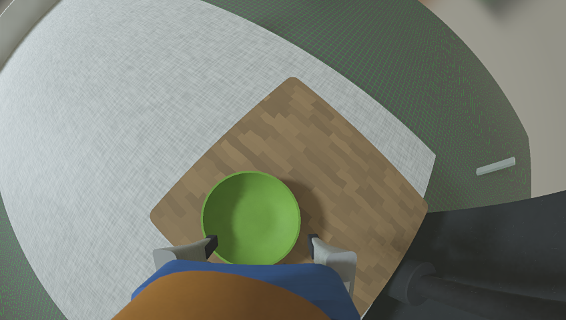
<question>Work out how far left or right the surface at <368, 235> is from the claw. Roughly is fine.</question>
<answer>Right by 0.16 m</answer>
<question>Do you need to move left to be aligned with the bowl at <251, 219>? (yes/no)</question>
<answer>Yes</answer>
<question>How far left or right of the fingertips is the surface at <97, 247>? Roughly is fine.</question>
<answer>Left by 0.29 m</answer>
